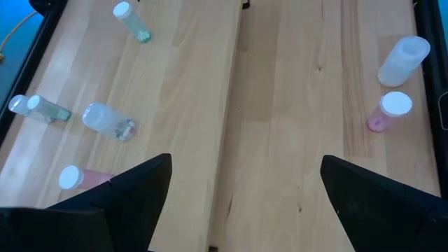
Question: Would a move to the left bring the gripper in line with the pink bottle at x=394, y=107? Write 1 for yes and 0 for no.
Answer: 0

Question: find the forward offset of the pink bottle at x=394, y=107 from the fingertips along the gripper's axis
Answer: 12.9 centimetres in the pointing direction.

